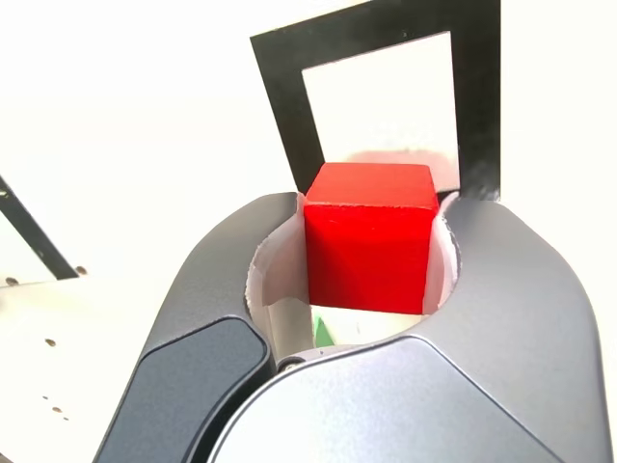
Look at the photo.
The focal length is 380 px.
Query: is the spot at (163, 40) behind the spot at (506, 294) depth-wise
Result: yes
Query: Nearer to camera: the spot at (22, 65), or the spot at (147, 308)? Reply in plain English.
Result: The spot at (22, 65).
Query: how far away is the spot at (316, 18) from the camera in this shot
Reply in plain English.
Result: It's 150 millimetres away.
Query: Distance from camera to the spot at (122, 248) minus distance to the spot at (412, 144): what is it? Reply in plain English.
Result: The gap is 64 millimetres.
Query: Please estimate how far the spot at (412, 144) lies from the spot at (506, 294). Reply in plain English.
Result: approx 117 millimetres
Query: The spot at (22, 65) from the spot at (316, 18), distance? Reply in plain English.
Result: 143 millimetres
